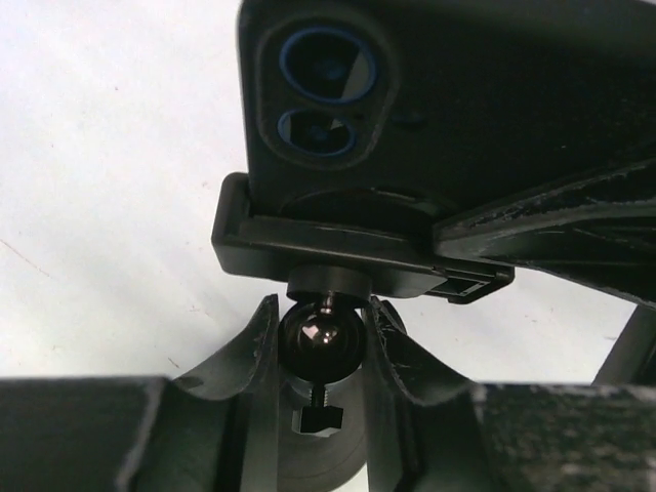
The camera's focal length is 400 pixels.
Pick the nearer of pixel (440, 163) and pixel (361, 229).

I'd say pixel (440, 163).

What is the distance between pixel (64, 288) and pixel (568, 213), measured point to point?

~31.8 centimetres

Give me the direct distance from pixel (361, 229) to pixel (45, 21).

~44.0 centimetres

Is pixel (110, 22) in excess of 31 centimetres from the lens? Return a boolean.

true

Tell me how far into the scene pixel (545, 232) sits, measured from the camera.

Roughly 9.7 centimetres from the viewpoint.

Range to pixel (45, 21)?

Close to 38.2 centimetres.

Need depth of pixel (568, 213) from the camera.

That's 8.3 centimetres.

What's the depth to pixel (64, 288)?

Maybe 28.6 centimetres.

